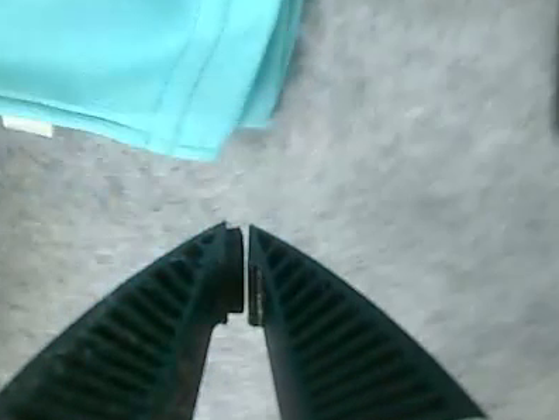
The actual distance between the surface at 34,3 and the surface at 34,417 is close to 11.1 centimeters.
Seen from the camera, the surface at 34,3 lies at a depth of 15.8 centimeters.
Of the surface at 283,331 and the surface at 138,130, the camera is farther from the surface at 138,130.
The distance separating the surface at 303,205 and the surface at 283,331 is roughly 9.9 centimeters.
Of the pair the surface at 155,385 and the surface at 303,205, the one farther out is the surface at 303,205.
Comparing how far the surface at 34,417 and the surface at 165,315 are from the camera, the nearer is the surface at 34,417.
